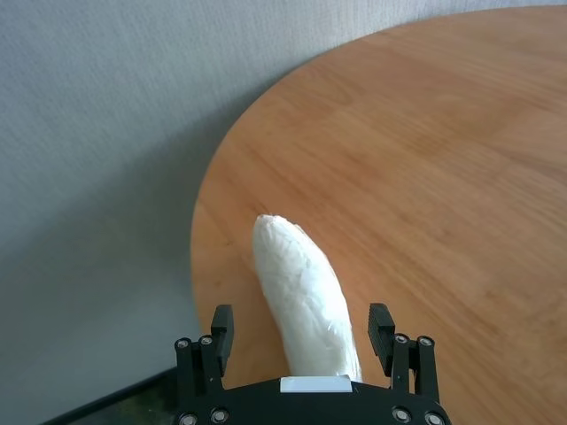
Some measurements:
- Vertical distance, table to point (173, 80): 3.1 centimeters
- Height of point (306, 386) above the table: 11.1 centimeters
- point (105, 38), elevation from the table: 10.0 centimeters
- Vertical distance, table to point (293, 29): 4.1 centimeters
